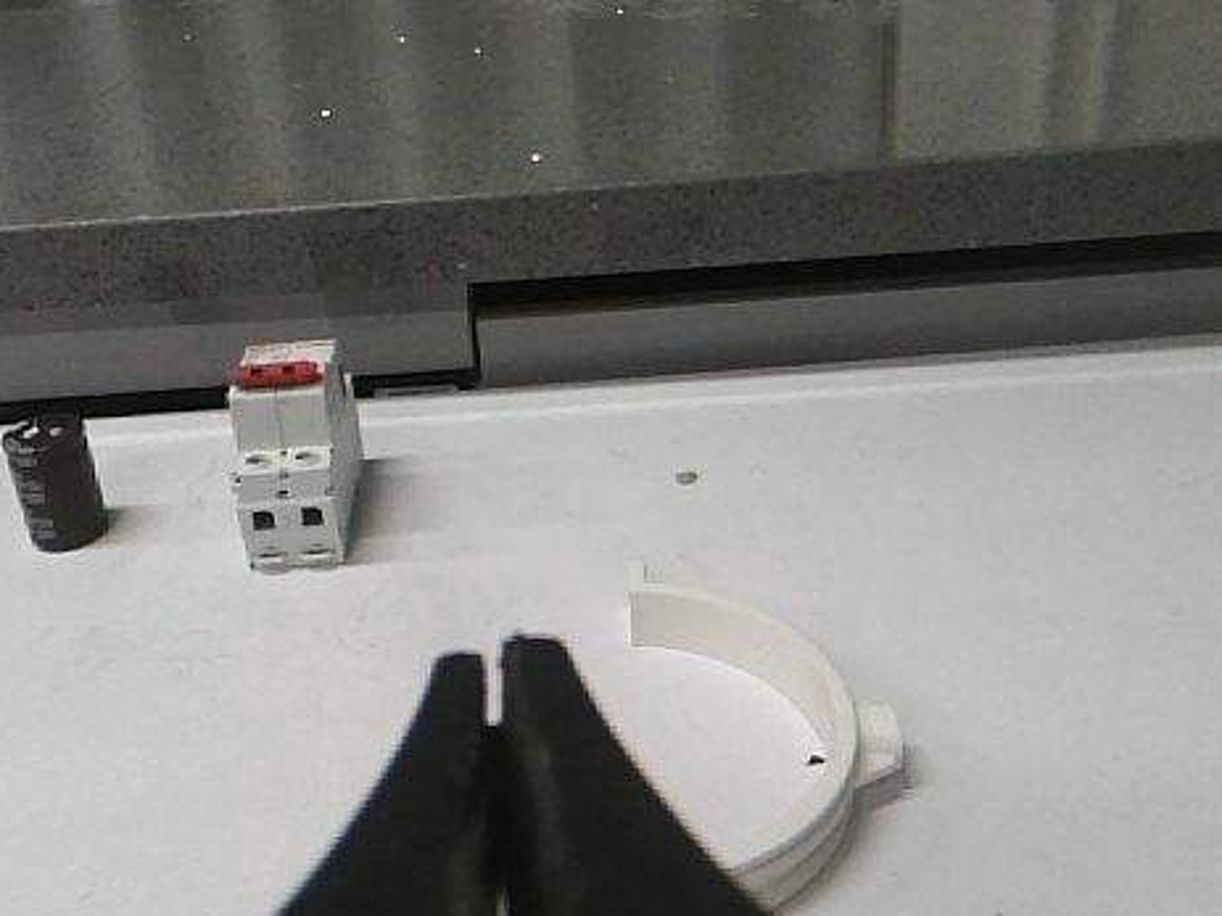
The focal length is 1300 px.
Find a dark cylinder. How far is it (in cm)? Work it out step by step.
Location: (59, 494)
Opposite edges: (38, 418), (72, 546)
Apparent size = √((72 - 38)² + (546 - 418)²) = 132 px
Physical size ≈ 5.1 cm
Distance = focal length × physical size / apparent size = 1300 × 5.1 / 132 = 50.2 cm
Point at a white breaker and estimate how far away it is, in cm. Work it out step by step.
Location: (294, 397)
Opposite edges: (296, 341), (296, 566)
Apparent size = 566 - 341 = 225 px
Physical size ≈ 8.3 cm
Distance = focal length × physical size / apparent size = 1300 × 8.3 / 225 = 48.0 cm
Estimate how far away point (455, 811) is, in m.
0.085
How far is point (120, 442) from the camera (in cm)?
58.2
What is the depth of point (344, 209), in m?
0.544
